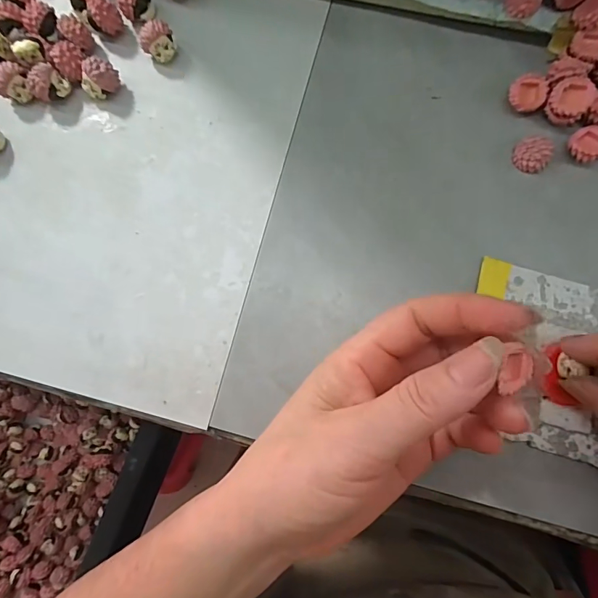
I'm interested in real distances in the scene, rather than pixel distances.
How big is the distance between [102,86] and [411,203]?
0.19 meters

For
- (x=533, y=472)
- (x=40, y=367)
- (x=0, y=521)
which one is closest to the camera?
(x=533, y=472)

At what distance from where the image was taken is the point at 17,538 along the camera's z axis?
1.539ft

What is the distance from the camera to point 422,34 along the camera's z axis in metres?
0.25

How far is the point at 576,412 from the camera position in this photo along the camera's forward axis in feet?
0.67

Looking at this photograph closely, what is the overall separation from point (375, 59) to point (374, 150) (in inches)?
2.39

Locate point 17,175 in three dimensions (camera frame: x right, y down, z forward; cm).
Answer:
(-16.9, -7.4, 24.2)

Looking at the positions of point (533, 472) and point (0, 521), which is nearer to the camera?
point (533, 472)

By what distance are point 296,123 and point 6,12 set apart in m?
0.18

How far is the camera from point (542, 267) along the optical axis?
22.0 centimetres

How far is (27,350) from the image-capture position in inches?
8.96

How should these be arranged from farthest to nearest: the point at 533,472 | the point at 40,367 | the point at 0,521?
the point at 0,521
the point at 40,367
the point at 533,472

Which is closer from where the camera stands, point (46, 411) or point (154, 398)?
point (154, 398)

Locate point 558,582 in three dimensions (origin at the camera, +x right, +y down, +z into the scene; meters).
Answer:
(0.214, 0.233, 0.333)

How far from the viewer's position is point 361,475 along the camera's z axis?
146mm

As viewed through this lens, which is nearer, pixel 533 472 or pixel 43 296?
pixel 533 472

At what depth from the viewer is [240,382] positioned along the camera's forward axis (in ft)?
0.71

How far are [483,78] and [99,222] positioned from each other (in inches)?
9.52

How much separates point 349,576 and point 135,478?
0.796 ft

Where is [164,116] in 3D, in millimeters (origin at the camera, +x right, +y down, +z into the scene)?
(-82, -111, 245)

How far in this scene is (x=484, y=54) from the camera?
0.24 m

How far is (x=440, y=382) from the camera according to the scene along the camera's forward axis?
148mm

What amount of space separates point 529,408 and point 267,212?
173 mm
